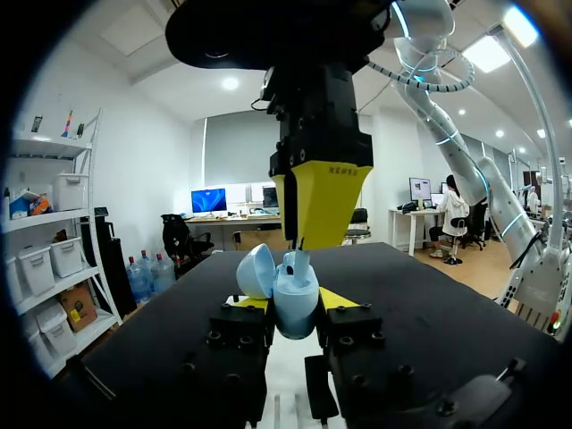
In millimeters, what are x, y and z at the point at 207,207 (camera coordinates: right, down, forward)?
(-1268, -152, 2535)

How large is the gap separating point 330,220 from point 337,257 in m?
0.52

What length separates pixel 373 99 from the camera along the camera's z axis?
7.679 feet

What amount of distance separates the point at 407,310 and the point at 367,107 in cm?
329.1

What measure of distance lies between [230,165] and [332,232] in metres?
3.06

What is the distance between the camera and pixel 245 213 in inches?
97.95

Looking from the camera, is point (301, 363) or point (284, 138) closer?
point (284, 138)

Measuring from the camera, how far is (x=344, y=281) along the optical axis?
40.1 cm

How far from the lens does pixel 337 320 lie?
7.1 centimetres

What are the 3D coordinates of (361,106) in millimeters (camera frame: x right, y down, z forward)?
(1114, -1866, 2615)

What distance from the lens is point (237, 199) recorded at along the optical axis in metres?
2.86

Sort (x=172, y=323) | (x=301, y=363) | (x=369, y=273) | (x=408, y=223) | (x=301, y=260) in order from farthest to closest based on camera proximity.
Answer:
(x=408, y=223), (x=369, y=273), (x=172, y=323), (x=301, y=363), (x=301, y=260)

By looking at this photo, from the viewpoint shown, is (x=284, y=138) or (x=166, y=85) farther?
(x=166, y=85)

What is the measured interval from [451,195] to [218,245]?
11.036 ft

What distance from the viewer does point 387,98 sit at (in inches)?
88.01

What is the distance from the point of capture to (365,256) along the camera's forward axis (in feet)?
1.83

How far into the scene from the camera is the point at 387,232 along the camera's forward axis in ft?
8.78

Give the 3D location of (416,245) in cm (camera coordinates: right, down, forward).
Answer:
(209.9, 46.7, 273.3)

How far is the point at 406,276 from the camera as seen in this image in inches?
14.73

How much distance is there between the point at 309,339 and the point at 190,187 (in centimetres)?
326.0

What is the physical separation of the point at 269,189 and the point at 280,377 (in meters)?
2.52

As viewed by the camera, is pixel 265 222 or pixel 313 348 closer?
pixel 313 348

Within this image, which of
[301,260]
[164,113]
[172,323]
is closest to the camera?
[301,260]
